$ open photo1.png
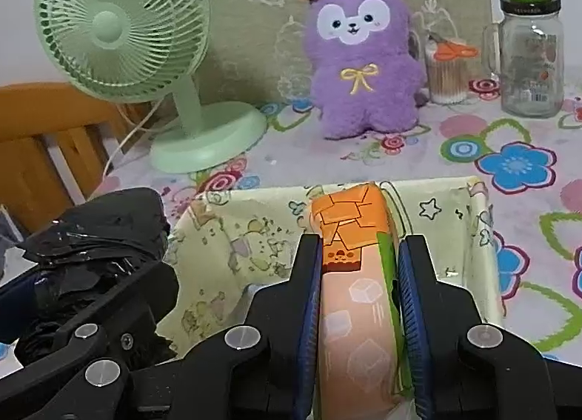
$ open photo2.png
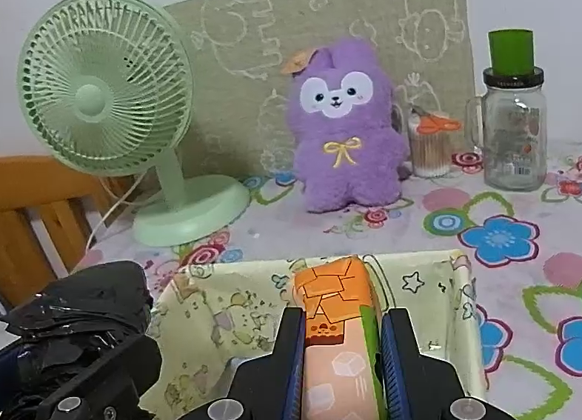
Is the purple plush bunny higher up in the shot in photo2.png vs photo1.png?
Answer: no
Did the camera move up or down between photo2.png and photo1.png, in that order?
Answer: down
